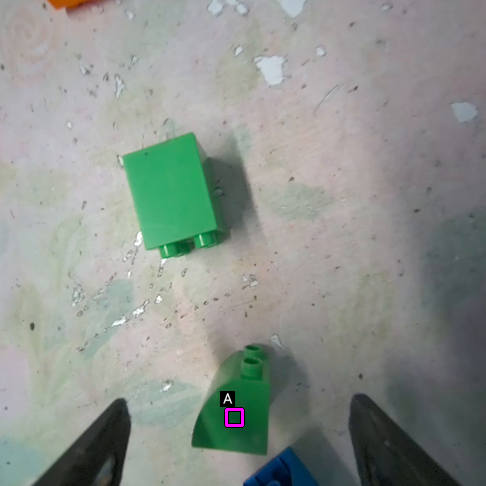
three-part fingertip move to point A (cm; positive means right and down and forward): (0.0, 1.9, 1.0)
